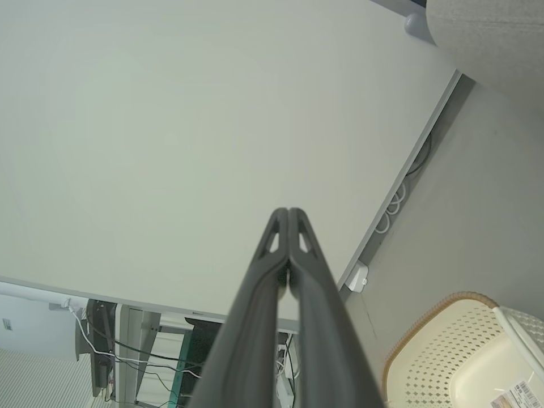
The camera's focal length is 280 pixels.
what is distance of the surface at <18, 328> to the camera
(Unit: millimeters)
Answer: 931 mm or so.
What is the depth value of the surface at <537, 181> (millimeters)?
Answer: The depth is 438 mm.
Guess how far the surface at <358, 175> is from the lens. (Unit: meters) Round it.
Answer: I'd say 0.70 m.
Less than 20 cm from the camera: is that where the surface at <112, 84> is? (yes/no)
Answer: no
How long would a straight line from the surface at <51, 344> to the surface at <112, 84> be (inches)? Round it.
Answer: That's roughly 37 in.
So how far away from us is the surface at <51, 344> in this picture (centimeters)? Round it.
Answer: Depth: 98 cm.
